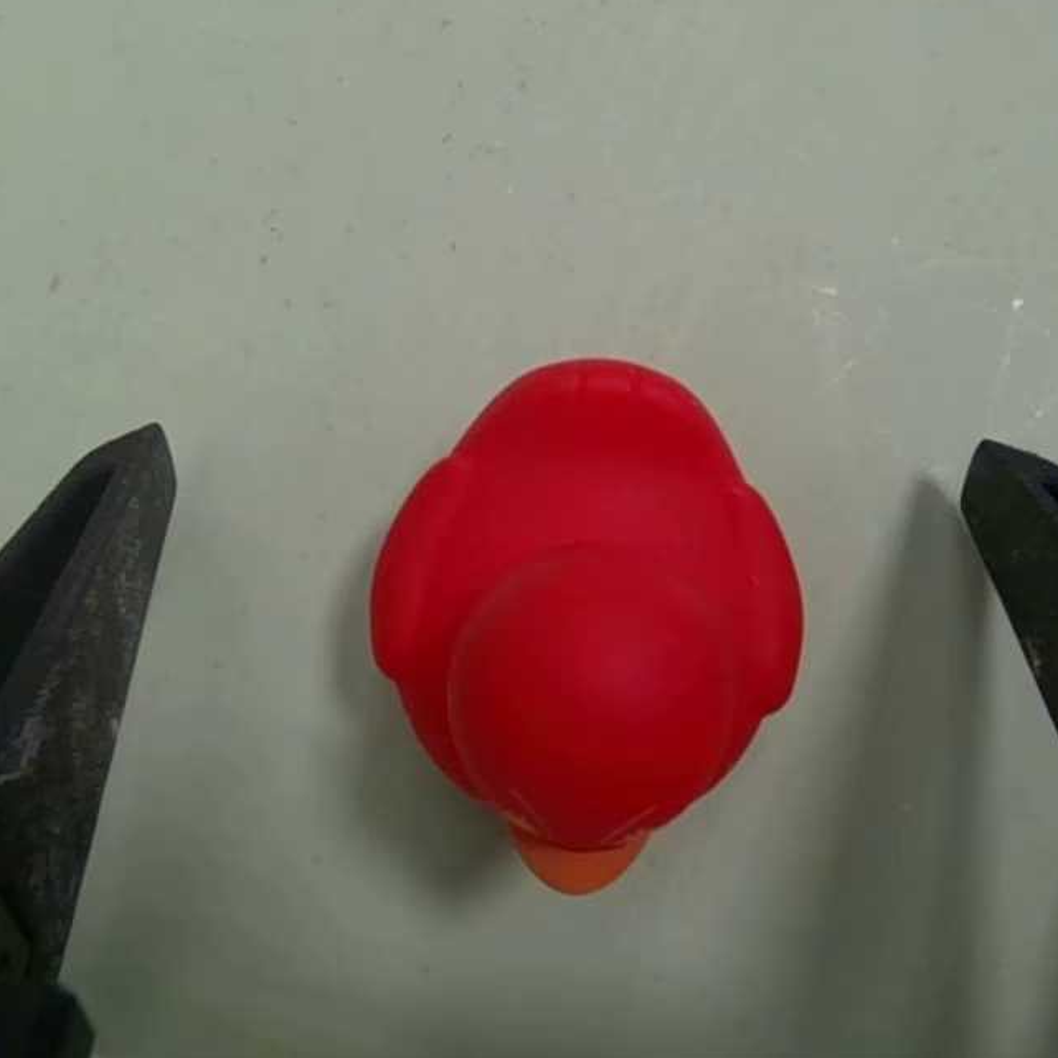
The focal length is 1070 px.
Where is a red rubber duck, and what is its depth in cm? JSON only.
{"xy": [586, 601], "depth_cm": 9.3}
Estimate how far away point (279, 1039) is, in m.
0.13
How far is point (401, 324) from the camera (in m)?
0.14
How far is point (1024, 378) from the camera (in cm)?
13.4
